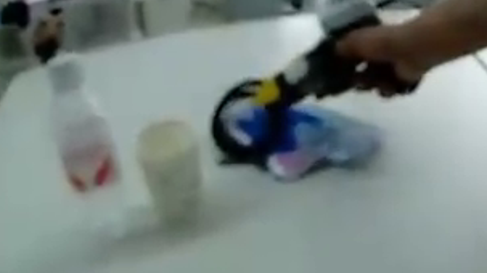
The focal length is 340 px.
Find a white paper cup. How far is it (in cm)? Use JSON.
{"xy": [166, 143], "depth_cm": 30.2}
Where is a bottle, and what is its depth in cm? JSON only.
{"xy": [84, 143], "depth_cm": 24.8}
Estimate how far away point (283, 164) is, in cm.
39.2
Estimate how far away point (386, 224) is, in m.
0.322
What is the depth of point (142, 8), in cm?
274.3
